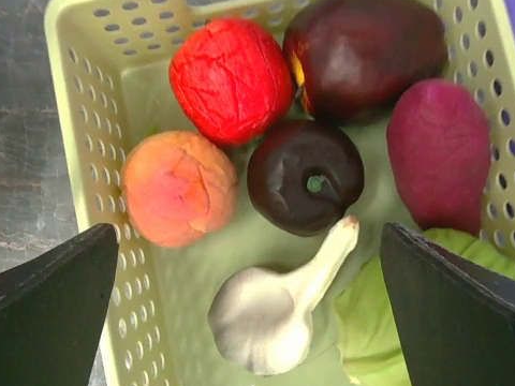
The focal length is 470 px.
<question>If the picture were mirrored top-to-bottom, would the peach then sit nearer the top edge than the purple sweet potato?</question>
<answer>yes</answer>
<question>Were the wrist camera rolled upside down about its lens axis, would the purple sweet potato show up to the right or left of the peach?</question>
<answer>left</answer>
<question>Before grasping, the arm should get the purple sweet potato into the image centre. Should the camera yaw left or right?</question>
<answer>right</answer>
